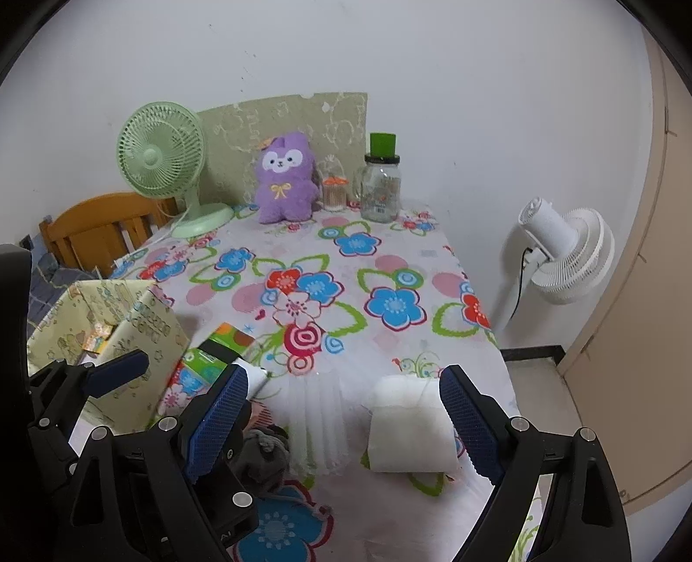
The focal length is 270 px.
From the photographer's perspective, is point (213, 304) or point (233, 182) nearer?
point (213, 304)

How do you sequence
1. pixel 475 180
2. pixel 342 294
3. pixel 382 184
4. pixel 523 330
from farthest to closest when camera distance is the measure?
pixel 523 330 > pixel 475 180 > pixel 382 184 > pixel 342 294

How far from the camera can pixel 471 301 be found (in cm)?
35.2

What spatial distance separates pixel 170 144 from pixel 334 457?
0.555 metres

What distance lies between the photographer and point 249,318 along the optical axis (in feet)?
1.073

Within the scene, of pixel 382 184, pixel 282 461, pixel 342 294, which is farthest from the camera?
pixel 382 184

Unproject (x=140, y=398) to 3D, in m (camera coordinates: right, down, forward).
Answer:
(-0.201, 0.111, 0.185)

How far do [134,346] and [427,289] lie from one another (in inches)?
14.54

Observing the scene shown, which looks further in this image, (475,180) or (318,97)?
(475,180)

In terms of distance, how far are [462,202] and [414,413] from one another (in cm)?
62.1

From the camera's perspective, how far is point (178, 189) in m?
0.463

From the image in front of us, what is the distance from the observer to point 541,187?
599 millimetres

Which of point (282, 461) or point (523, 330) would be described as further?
point (523, 330)

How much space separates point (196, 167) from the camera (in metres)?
0.449

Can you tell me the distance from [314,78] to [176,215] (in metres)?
0.549

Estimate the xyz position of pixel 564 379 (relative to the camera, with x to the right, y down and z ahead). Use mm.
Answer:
(1111, 478, 958)

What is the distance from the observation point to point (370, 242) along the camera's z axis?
0.486 meters

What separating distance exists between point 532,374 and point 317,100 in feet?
4.564

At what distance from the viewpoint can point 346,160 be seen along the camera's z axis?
61.8 cm

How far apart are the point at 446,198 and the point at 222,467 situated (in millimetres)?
724

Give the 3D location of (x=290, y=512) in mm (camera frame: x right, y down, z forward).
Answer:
(-43, 179, 148)

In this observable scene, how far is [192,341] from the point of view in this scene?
0.962 feet

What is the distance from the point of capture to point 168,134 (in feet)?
1.209
